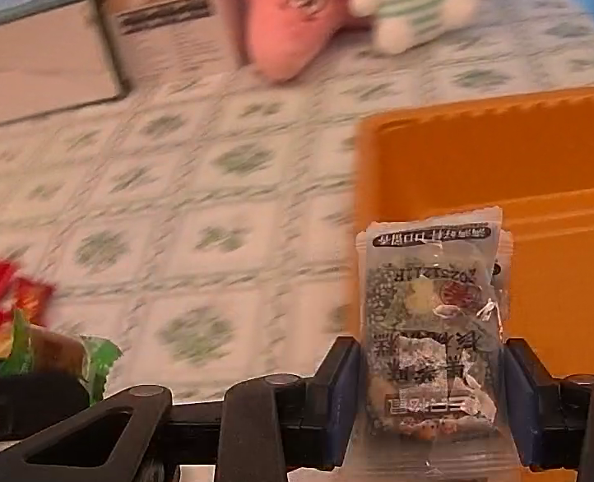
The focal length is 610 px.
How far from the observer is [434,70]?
0.56 meters

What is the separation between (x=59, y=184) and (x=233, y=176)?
0.19 meters

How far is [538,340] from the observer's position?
1.006ft

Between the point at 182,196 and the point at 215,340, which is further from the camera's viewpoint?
the point at 182,196

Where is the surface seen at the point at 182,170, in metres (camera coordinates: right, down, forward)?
(-0.099, -0.058, 0.519)

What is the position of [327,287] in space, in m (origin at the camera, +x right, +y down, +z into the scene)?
(0.018, 0.028, 0.377)

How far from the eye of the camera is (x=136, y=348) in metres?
0.38

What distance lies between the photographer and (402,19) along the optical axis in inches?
22.41

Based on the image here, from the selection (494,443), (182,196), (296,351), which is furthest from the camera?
(182,196)

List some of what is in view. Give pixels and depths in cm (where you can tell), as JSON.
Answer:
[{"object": "clear snack packet", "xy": [433, 312]}, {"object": "tablecloth", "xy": [202, 229], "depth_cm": 45.2}, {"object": "green-wrapped candy", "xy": [99, 361]}]

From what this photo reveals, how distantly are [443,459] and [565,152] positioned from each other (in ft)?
0.99

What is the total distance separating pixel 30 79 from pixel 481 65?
0.52m

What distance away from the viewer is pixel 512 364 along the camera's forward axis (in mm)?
118

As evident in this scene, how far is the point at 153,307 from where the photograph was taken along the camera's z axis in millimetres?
404

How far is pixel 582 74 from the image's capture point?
1.592ft

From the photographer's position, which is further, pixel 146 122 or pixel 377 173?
pixel 146 122

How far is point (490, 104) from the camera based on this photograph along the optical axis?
1.229ft

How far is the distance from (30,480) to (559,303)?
1.017 feet
